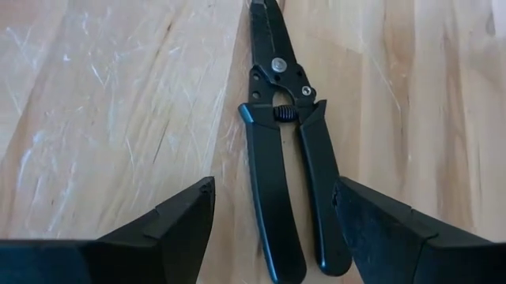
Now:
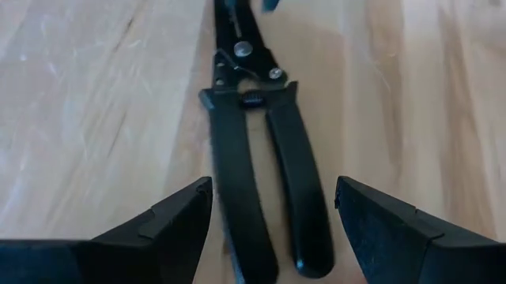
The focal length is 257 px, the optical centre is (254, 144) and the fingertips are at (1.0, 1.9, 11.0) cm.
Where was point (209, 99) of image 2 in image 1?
[248, 113]
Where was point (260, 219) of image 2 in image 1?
[291, 223]
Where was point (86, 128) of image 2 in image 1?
[131, 134]
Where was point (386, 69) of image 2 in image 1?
[397, 90]
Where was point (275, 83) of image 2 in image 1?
[306, 99]
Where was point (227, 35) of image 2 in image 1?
[264, 51]
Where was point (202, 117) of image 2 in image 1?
[239, 127]
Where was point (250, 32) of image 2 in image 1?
[283, 48]
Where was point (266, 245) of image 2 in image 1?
[296, 246]
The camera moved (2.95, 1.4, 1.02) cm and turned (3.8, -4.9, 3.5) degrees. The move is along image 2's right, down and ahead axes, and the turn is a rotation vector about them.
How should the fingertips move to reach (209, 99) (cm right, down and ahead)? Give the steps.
Same point in image 1: (248, 113)
Lens distortion: small
Without the rotation = (248, 113) rotated by (-3.8, 4.9, -3.5) degrees = (269, 130)
Parallax in x = 269 - 209 = 60 px
Pixels from centre = 269 - 254 = 15 px
Depth = (focal length · move right - pixels from centre · move ahead) / parallax = (257 · 2.95 - 15 · 1.02) / 60 = (758.15 - 15.3) / 60 = 742.85 / 60 = 12.4 cm
Right of the camera = (x - centre x) · depth / focal length = (209 - 254) · 12.4 / 257 = -2.2 cm
Down from the camera = (y - centre y) · depth / focal length = (99 - 144) · 12.4 / 257 = -2.2 cm
Offset = (right, down, depth) - fingertips = (-2.2, -2.2, 12.4) - (1.0, 1.9, 11.0) = (-3.2, -4.1, 1.4) cm
If I closed now, would that point be between the fingertips? no
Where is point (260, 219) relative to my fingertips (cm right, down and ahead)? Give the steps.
Same point in image 1: (291, 223)
Lens distortion: small
Without the rotation = (291, 223) rotated by (-3.8, 4.9, -3.5) degrees = (320, 240)
Parallax in x = 320 - 260 = 60 px
Pixels from centre = 320 - 254 = 66 px
Depth = (focal length · move right - pixels from centre · move ahead) / parallax = (257 · 2.95 - 66 · 1.02) / 60 = (758.15 - 67.32) / 60 = 690.83 / 60 = 11.5 cm
Right of the camera = (x - centre x) · depth / focal length = (260 - 254) · 11.5 / 257 = 0.3 cm
Down from the camera = (y - centre y) · depth / focal length = (219 - 144) · 11.5 / 257 = 3.4 cm
Offset = (right, down, depth) - fingertips = (0.3, 3.4, 11.5) - (1.0, 1.9, 11.0) = (-0.7, 1.5, 0.5) cm
If I closed now, would that point be between the fingertips? maybe
